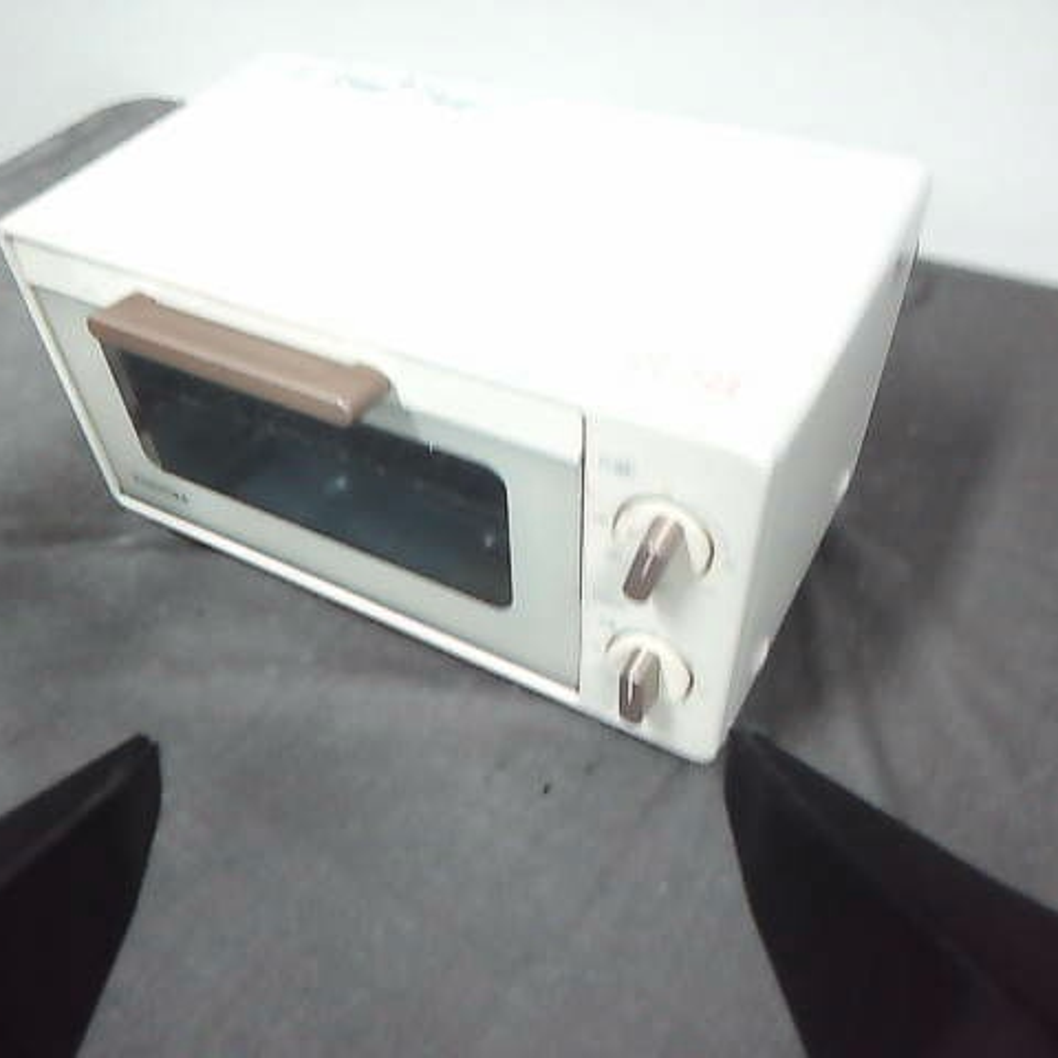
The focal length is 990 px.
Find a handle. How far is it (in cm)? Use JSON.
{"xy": [331, 391], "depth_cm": 37.4}
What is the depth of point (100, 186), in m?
0.48
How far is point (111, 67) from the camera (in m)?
1.01
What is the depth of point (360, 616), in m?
0.54
